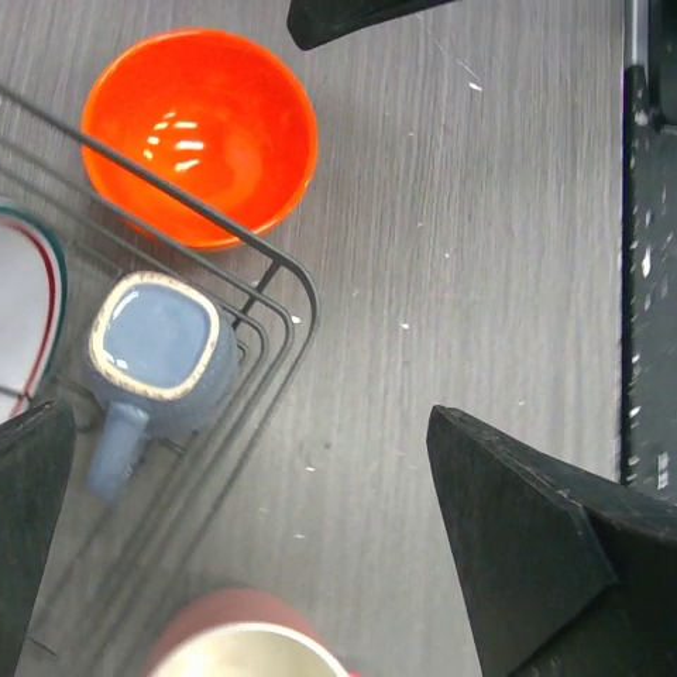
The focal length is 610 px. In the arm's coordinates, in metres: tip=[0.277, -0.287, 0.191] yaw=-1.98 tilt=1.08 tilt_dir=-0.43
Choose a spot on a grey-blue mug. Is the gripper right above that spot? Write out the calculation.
Grey-blue mug: at (161, 351)
Where the gripper would land: (237, 444)
Gap right in the image ~ -0.028 m
Gap up in the image ~ 0.028 m
Image right, in the arm's axes = (cos(yaw), sin(yaw)) = (cos(-1.98), sin(-1.98)) = (-0.398, -0.917)
Image up, in the arm's axes = (-sin(yaw), cos(yaw)) = (0.917, -0.398)
Move = gap right * image right + gap up * image up = -0.028 * (-0.398, -0.917) + 0.028 * (0.917, -0.398) = (0.037, 0.015) m
New position = tip + move = (0.277, -0.287) + (0.037, 0.015) = (0.314, -0.272) m
Distance to move = sqrt(0.037**2 + 0.015**2) = 0.040 m
Lined up (within 0.02 m)? 0.040 >= 0.02, so no
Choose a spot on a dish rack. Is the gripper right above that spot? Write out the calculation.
Dish rack: at (116, 602)
Where the gripper would land: (237, 444)
Gap right in the image ~ -0.059 m
Gap up in the image ~ -0.078 m
Image right, in the arm's axes = (cos(yaw), sin(yaw)) = (cos(-1.98), sin(-1.98)) = (-0.398, -0.917)
Image up, in the arm's axes = (-sin(yaw), cos(yaw)) = (0.917, -0.398)
Move = gap right * image right + gap up * image up = -0.059 * (-0.398, -0.917) + (-0.078) * (0.917, -0.398) = (-0.048, 0.085) m
New position = tip + move = (0.277, -0.287) + (-0.048, 0.085) = (0.229, -0.202) m
Distance to move = sqrt((-0.048)**2 + 0.085**2) = 0.098 m
Lined up (within 0.02 m)? 0.098 >= 0.02, so no
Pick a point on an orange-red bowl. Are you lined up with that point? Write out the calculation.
Orange-red bowl: at (199, 106)
Where the gripper would land: (237, 444)
Gap right in the image ~ -0.021 m
Gap up in the image ~ 0.173 m
Image right, in the arm's axes = (cos(yaw), sin(yaw)) = (cos(-1.98), sin(-1.98)) = (-0.398, -0.917)
Image up, in the arm's axes = (-sin(yaw), cos(yaw)) = (0.917, -0.398)
Move = gap right * image right + gap up * image up = -0.021 * (-0.398, -0.917) + 0.173 * (0.917, -0.398) = (0.167, -0.050) m
New position = tip + move = (0.277, -0.287) + (0.167, -0.050) = (0.444, -0.337) m
Distance to move = sqrt(0.167**2 + (-0.050)**2) = 0.174 m
Lined up (within 0.02 m)? 0.174 >= 0.02, so no
